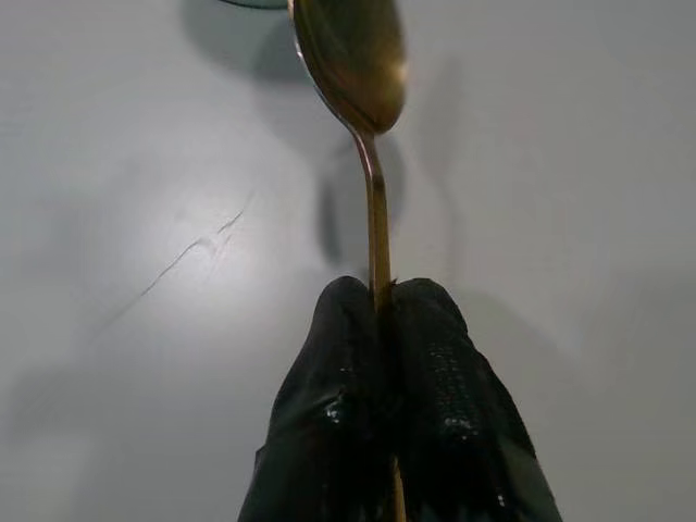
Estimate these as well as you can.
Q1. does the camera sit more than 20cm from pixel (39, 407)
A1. No

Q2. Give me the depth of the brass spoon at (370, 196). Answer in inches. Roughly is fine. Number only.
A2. 5

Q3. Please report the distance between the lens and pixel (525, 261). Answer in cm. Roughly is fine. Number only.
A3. 13

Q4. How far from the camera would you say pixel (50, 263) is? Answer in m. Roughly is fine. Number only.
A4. 0.12

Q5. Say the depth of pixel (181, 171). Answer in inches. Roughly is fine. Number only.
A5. 5

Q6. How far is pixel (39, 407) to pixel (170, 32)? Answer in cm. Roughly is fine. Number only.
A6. 12

